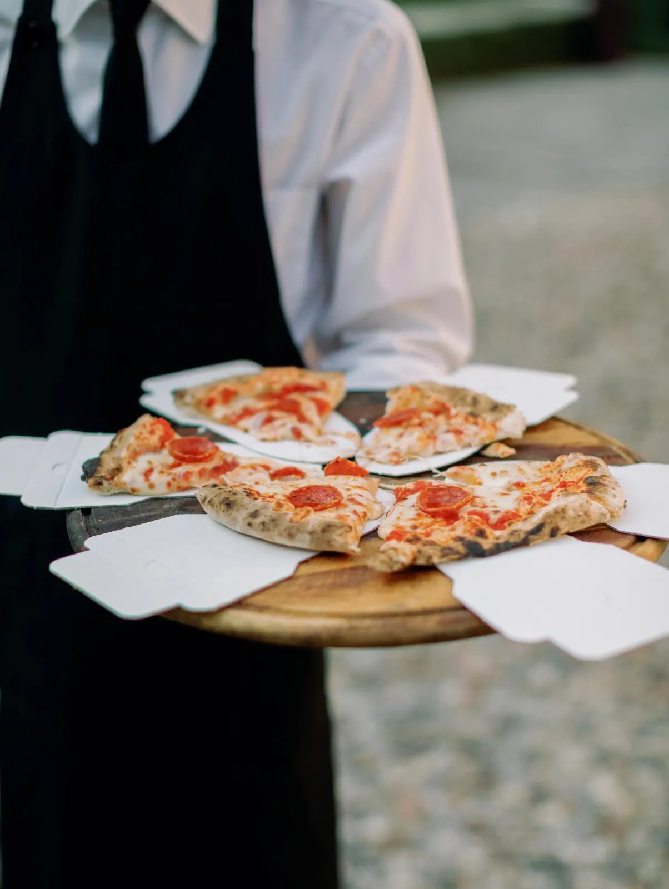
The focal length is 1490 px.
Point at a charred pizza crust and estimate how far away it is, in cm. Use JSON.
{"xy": [520, 531], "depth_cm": 97.2}
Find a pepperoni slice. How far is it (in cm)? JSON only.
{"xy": [315, 497], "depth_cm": 103.3}
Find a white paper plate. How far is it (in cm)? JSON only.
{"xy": [254, 443], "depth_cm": 117.2}
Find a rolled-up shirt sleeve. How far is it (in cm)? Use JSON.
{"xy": [392, 226], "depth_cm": 133.5}
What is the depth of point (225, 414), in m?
1.201
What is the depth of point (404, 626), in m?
0.898
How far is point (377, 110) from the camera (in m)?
1.323
